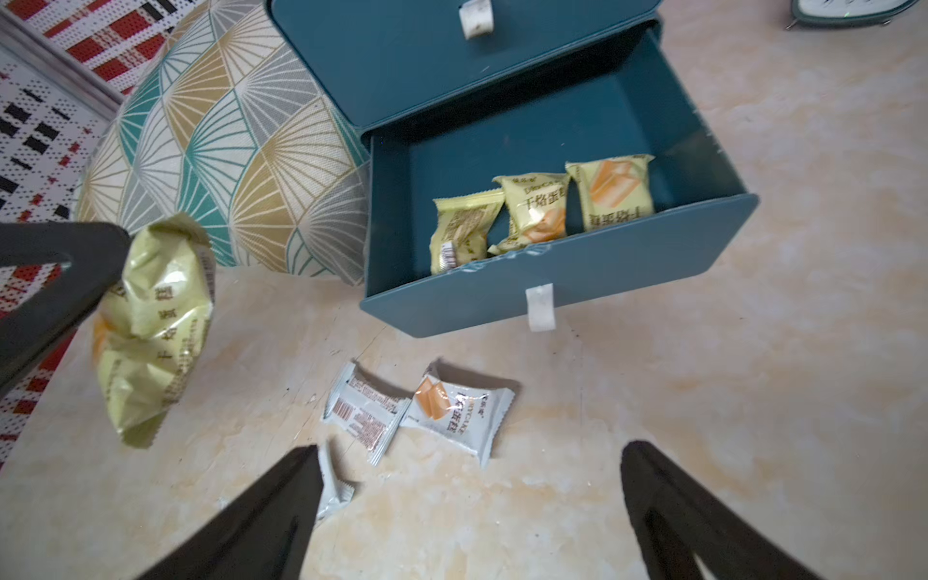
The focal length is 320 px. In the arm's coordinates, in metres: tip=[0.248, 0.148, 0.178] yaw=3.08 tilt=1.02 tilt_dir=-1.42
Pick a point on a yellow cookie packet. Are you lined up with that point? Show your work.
Yellow cookie packet: pixel (536, 192)
Where the gripper would land if lowered straight down: (545, 480)
Error right in the image: about 0.026 m (measured parallel to the ground, though from here the point appears left of the landing spot)
Error up in the image: about 0.151 m
Image right, in the arm's axes = (cos(yaw), sin(yaw)) = (cos(3.08), sin(3.08)) = (-0.998, 0.062)
Image up, in the arm's axes = (-sin(yaw), cos(yaw)) = (-0.062, -0.998)
Move = error right * image right + error up * image up = 0.026 * (-0.998, 0.062) + 0.151 * (-0.062, -0.998) = (-0.035, -0.149) m
Target = tip + move = (0.248, 0.148) + (-0.035, -0.149) = (0.213, -0.001) m
Length of the move = sqrt((-0.035)^2 + (-0.149)^2) = 0.153 m
Lined up (within 0.02 m)? 0.153 >= 0.02, so no
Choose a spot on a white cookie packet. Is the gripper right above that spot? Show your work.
White cookie packet: pixel (459, 412)
Where the gripper would land if lowered straight down: (545, 480)
Error right in the image: about -0.060 m
Error up in the image: about 0.043 m
Image right, in the arm's axes = (cos(yaw), sin(yaw)) = (cos(3.08), sin(3.08)) = (-0.998, 0.062)
Image up, in the arm's axes = (-sin(yaw), cos(yaw)) = (-0.062, -0.998)
Move = error right * image right + error up * image up = -0.060 * (-0.998, 0.062) + 0.043 * (-0.062, -0.998) = (0.057, -0.047) m
Target = tip + move = (0.248, 0.148) + (0.057, -0.047) = (0.305, 0.101) m
Length of the move = sqrt(0.057^2 + (-0.047)^2) = 0.074 m
Lined up (within 0.02 m)? 0.074 >= 0.02, so no
